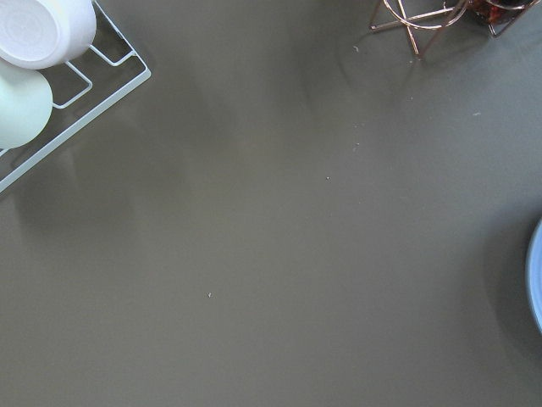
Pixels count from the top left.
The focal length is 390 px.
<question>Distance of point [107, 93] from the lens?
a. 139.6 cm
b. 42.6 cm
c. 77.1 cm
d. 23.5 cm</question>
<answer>b.</answer>
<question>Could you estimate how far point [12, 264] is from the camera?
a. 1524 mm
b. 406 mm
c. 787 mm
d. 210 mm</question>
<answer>b.</answer>
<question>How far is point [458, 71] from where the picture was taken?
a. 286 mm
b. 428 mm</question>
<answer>b.</answer>
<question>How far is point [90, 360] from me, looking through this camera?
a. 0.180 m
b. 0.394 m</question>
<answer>b.</answer>
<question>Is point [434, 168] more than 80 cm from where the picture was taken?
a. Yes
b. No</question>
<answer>b.</answer>
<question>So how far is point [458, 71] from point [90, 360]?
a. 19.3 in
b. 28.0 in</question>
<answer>a.</answer>
